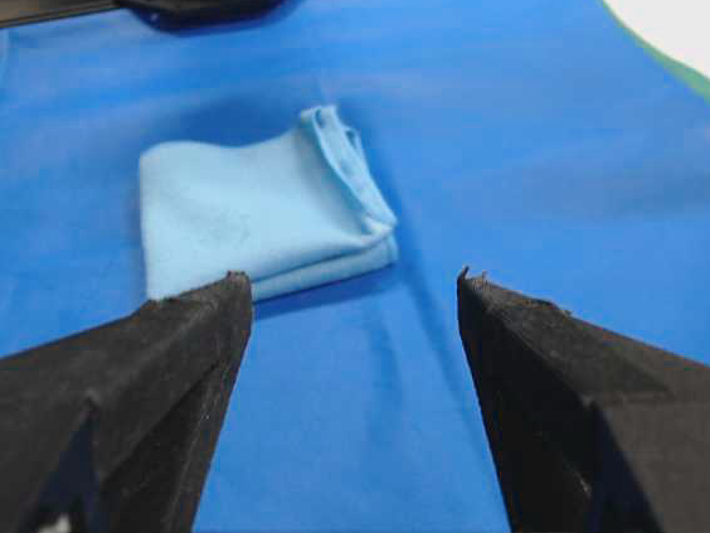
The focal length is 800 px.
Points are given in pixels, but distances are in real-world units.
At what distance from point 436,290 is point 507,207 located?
0.281 feet

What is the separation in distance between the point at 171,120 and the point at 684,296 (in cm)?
39.2

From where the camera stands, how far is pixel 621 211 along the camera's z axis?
1.599ft

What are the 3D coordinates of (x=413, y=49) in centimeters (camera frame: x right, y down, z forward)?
(4.8, -17.9, 66.3)

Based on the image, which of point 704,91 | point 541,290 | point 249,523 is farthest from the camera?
point 704,91

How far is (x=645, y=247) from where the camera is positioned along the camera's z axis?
46.2 cm

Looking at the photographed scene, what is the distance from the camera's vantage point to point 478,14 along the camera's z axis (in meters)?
0.70

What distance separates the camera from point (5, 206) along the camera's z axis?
0.56 metres

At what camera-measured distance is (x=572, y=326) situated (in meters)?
0.12

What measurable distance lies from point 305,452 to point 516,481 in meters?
0.26

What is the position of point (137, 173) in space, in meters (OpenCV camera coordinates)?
(-0.155, -0.066, 0.569)

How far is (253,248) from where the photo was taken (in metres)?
0.46

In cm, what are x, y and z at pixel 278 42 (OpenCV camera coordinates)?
(-6.6, -19.5, 69.6)

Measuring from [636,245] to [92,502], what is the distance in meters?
0.42

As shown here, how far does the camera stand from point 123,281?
0.48 metres

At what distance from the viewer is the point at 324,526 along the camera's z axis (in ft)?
1.16

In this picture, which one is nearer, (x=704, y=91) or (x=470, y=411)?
(x=470, y=411)

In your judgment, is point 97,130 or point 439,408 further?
point 97,130

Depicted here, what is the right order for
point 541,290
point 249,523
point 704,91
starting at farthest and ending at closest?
1. point 704,91
2. point 541,290
3. point 249,523

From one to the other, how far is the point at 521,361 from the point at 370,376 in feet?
0.97

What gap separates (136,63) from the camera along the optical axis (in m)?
0.69

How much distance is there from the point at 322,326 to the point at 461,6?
0.40 meters

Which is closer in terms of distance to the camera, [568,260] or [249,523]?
[249,523]
